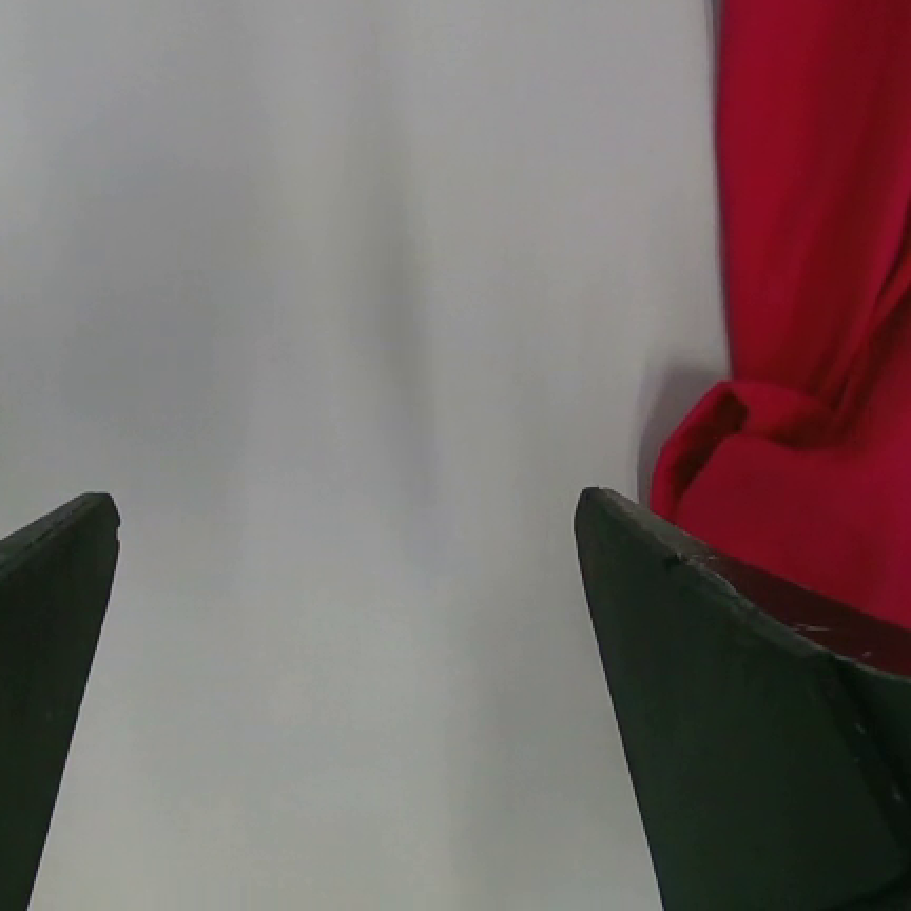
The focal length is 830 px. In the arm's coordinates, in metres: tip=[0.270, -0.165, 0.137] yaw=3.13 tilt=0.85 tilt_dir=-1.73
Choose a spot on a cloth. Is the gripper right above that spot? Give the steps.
Cloth: pixel (848, 467)
Spot straight below the gripper: (284, 448)
Error right in the image ≈ 0.181 m
Error up in the image ≈ -0.007 m
Image right, in the arm's axes = (cos(yaw), sin(yaw)) = (cos(3.13), sin(3.13)) = (-1.000, 0.012)
Image up, in the arm's axes = (-sin(yaw), cos(yaw)) = (-0.012, -1.000)
Move = error right · image right + error up · image up = 0.181 · (-1.000, 0.012) + (-0.007) · (-0.012, -1.000) = (-0.181, 0.009) m
Target = tip + move = (0.270, -0.165) + (-0.181, 0.009) = (0.089, -0.156) m
Length of the move = √((-0.181)² + 0.009²) = 0.181 m
Lined up (within 0.02 m)? 0.181 ≥ 0.02, so no
